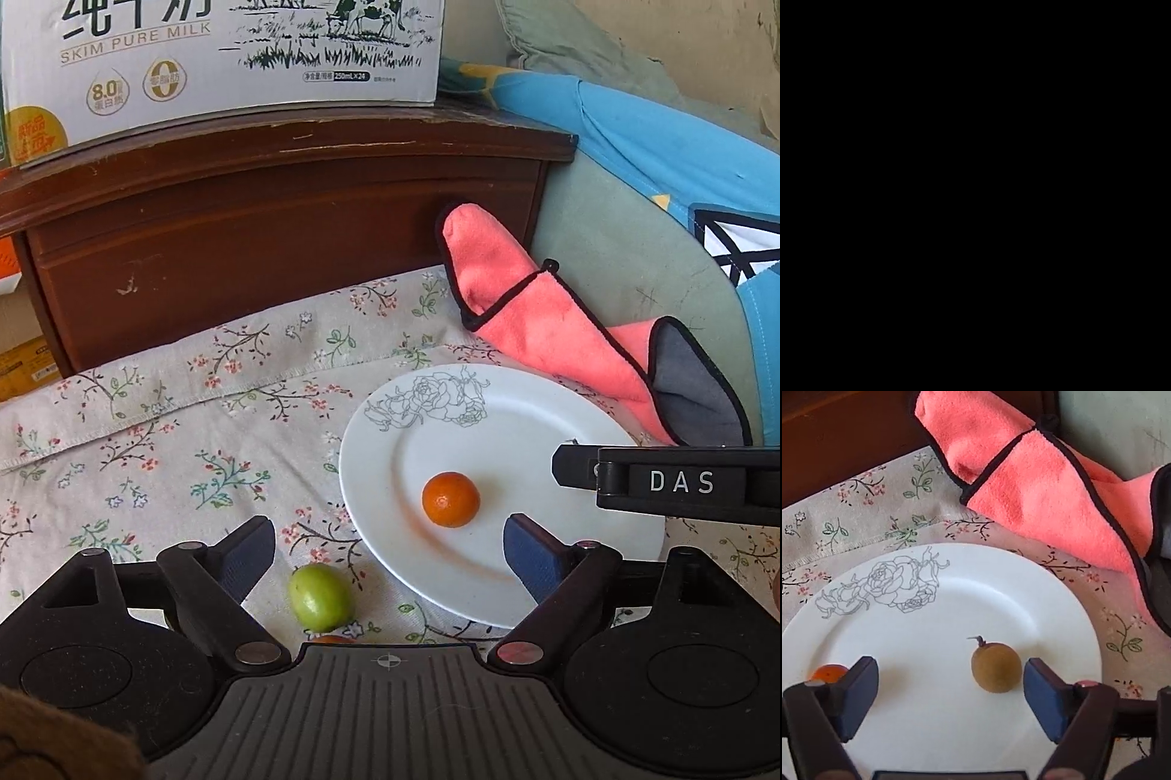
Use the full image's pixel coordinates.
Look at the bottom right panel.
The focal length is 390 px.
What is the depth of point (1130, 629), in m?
0.220
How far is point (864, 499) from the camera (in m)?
0.321
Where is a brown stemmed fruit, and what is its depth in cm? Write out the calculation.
Location: (996, 668)
Edges: (996, 642), (997, 693)
Size in pixels = √((997 − 996)² + (693 − 642)²) = 51 px
Real size ≈ 2.7 cm
Distance = focal length × real size ÷ size in pixels = 390 × 2.7 ÷ 51 = 20.6 cm
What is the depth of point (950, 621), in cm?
24.9
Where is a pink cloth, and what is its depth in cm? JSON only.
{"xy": [1037, 483], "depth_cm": 29.3}
